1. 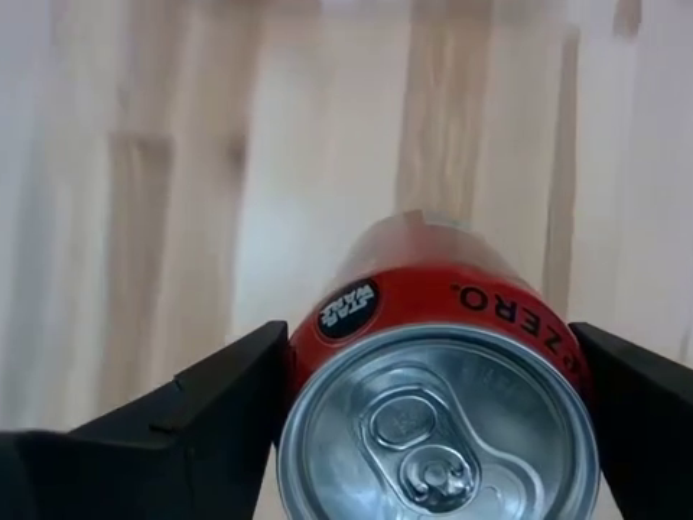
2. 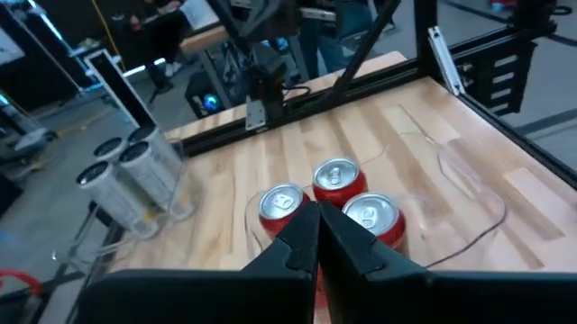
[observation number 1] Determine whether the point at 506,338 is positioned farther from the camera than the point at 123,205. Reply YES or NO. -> NO
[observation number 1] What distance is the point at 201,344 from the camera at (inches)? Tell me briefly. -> Maybe 11.1 in.
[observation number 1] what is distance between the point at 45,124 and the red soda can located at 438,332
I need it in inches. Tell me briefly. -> Close to 12.0 in.
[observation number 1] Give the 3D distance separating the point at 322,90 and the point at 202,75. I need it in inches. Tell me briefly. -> Best guess: 2.8 in.
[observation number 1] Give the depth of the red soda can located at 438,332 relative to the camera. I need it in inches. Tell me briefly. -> Estimated at 2.9 in.
